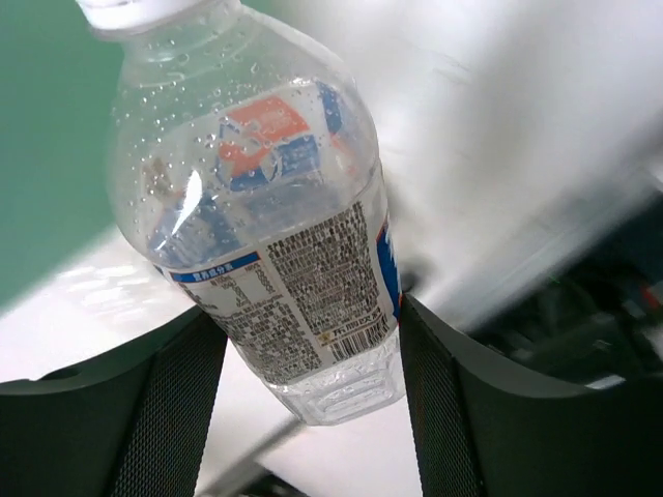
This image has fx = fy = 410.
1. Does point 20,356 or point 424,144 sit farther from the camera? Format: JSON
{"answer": "point 20,356"}
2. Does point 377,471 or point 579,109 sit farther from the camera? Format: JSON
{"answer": "point 377,471"}
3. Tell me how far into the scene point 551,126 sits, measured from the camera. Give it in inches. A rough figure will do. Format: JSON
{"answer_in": 12}
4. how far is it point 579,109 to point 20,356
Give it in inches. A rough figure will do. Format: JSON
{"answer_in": 36}
